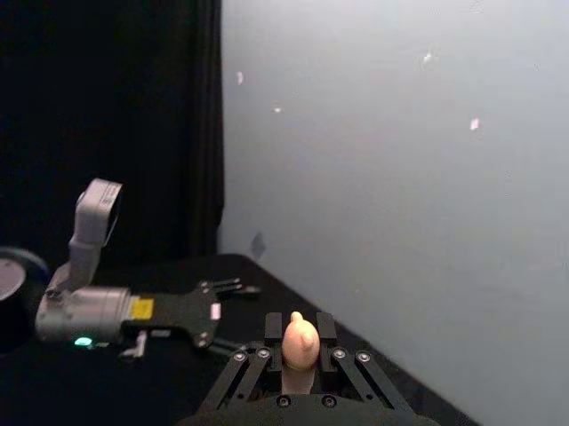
camera to pixel (250, 311) distance pls
Answer in millimeters. Return JSON.
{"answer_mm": 653}
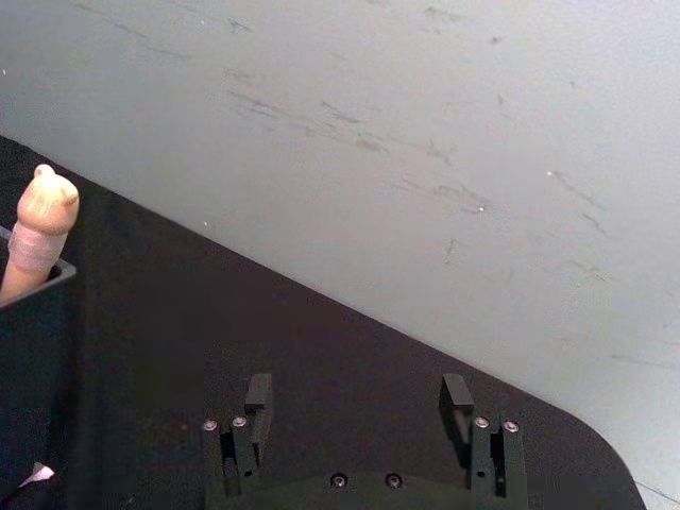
camera to pixel (355, 405) distance pls
Answer in millimeters. Return JSON.
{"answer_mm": 338}
